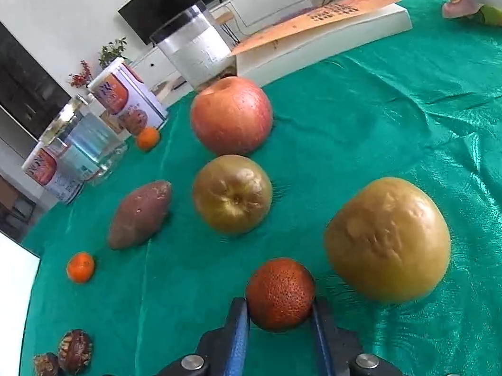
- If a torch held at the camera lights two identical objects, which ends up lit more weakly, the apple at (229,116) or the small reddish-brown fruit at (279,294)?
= the apple
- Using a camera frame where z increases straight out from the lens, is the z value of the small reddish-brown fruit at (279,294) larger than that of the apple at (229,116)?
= no
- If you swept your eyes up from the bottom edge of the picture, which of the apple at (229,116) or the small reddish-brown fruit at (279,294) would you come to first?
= the small reddish-brown fruit
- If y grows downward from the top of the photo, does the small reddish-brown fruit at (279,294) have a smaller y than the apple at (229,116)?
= no
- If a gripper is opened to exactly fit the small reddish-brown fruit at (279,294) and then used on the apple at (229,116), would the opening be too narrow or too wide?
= too narrow
